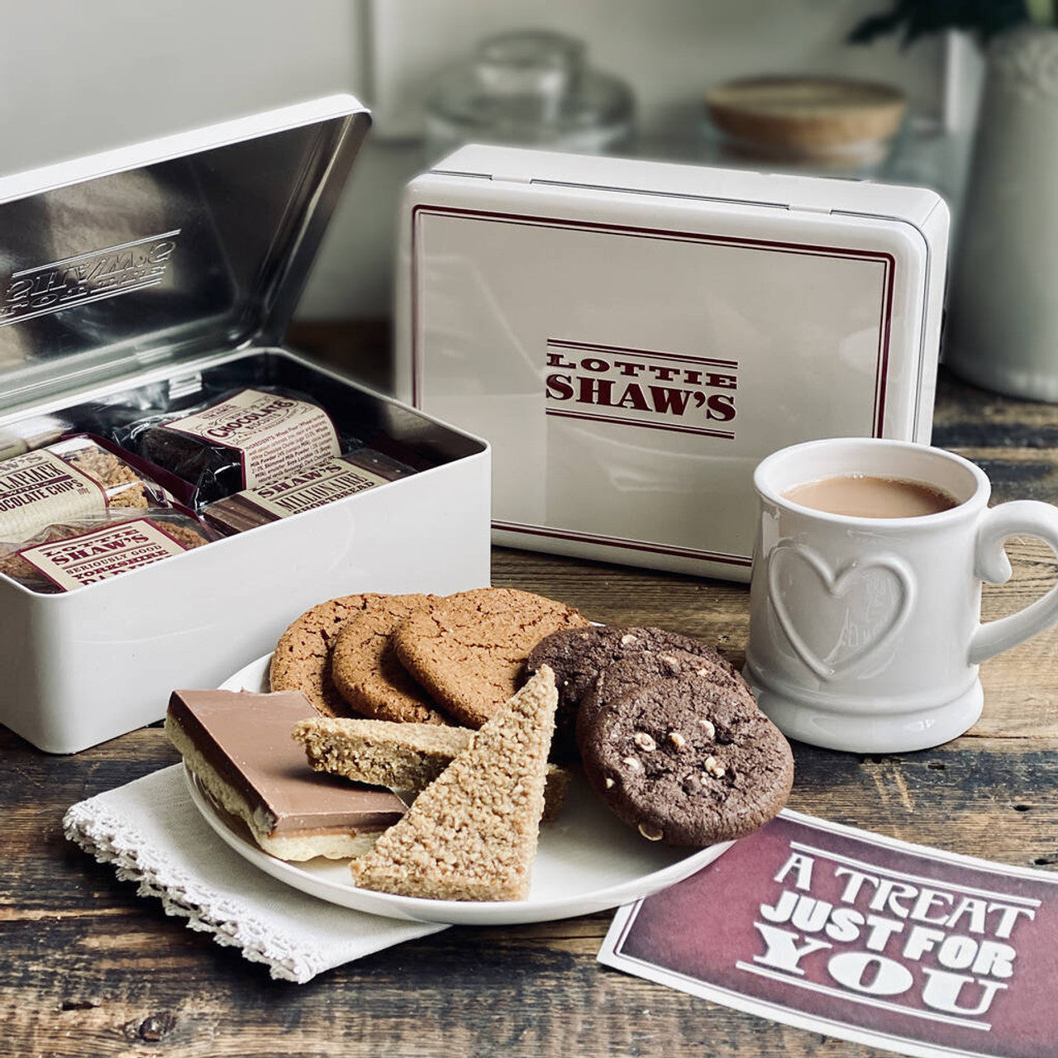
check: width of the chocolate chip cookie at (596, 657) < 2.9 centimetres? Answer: No
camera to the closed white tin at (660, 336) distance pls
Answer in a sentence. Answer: The depth is 97.8 centimetres.
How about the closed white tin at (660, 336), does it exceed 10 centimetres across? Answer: Yes
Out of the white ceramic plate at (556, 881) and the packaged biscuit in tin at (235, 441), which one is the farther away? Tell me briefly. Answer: Looks like the packaged biscuit in tin.
